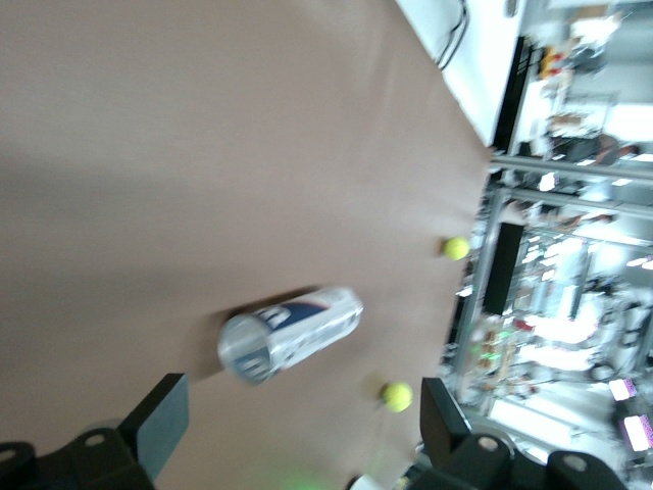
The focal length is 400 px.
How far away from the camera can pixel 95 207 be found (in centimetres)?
29.0

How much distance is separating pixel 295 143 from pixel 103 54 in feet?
0.766

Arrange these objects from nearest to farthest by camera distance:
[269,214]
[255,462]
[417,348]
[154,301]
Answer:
[154,301] < [269,214] < [255,462] < [417,348]

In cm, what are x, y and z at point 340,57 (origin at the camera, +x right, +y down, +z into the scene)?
(1.4, -24.8, 50.9)

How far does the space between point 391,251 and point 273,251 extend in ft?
1.259

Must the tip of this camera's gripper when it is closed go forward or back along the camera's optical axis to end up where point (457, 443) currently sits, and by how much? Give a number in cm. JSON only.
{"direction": "back", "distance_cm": 5.2}

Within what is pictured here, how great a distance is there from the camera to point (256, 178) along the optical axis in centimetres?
43.0

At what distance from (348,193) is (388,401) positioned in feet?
1.990

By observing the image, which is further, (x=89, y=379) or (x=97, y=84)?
(x=89, y=379)

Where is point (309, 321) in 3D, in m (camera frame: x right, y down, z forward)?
(-0.024, 0.086, 0.477)

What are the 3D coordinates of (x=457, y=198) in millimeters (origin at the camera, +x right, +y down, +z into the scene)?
(384, -153, 1186)

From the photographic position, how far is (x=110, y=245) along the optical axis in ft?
1.008

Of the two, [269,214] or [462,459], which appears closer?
[462,459]

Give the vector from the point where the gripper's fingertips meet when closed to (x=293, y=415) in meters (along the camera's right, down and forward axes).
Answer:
(-0.047, 0.201, 0.458)

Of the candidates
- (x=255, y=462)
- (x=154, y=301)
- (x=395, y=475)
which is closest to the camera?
(x=154, y=301)

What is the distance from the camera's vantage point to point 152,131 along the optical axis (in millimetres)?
314

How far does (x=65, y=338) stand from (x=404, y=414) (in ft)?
3.701

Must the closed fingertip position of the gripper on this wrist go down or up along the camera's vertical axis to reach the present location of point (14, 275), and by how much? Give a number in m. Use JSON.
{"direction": "up", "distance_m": 0.045}

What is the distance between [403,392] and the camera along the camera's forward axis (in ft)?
3.201

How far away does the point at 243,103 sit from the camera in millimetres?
388

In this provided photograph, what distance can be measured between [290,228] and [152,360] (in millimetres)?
222

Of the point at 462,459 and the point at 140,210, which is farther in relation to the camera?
the point at 140,210

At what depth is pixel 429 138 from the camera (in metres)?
0.860

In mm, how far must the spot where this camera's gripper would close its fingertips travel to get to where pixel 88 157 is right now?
234

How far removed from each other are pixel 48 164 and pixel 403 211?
2.189 ft

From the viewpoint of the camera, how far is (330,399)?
0.727 metres

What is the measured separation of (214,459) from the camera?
47.8 centimetres
